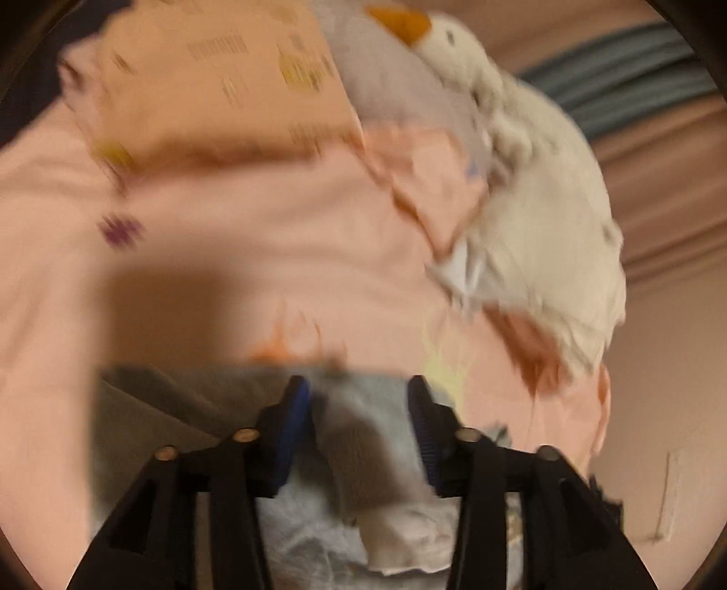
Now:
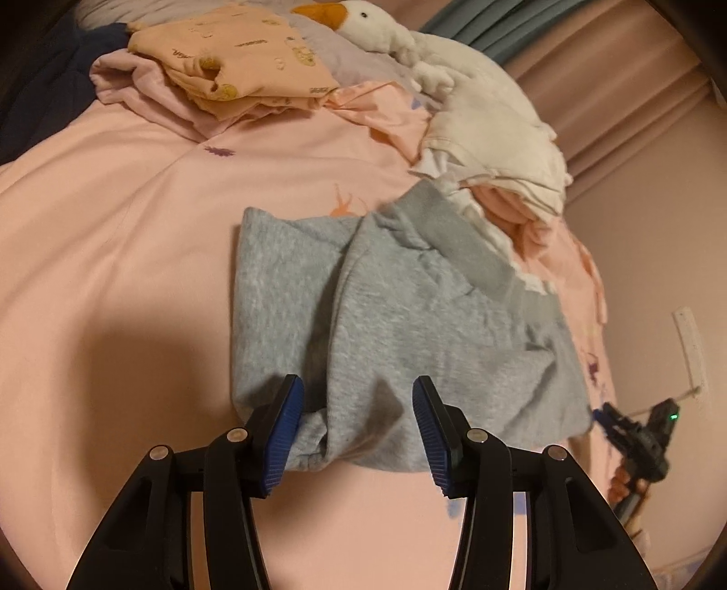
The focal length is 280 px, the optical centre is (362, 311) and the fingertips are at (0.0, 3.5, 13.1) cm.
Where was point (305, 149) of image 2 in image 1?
[266, 227]
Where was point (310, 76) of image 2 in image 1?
[301, 106]
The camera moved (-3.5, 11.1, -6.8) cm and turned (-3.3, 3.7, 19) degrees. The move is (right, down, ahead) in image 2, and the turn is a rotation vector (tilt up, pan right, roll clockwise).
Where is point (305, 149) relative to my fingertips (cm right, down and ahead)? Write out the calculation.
Match in image 1: (266, 227)
Lens distortion: too large to triangulate
Depth ≈ 22.6 cm
Right of the camera ≈ -5.3 cm
Down from the camera ≈ -15.1 cm
Offset = (right, down, depth) − fingertips = (-5.3, -15.1, 22.6) − (0.0, 3.5, 13.1) = (-5.3, -18.6, 9.5) cm
Between the fingers? no
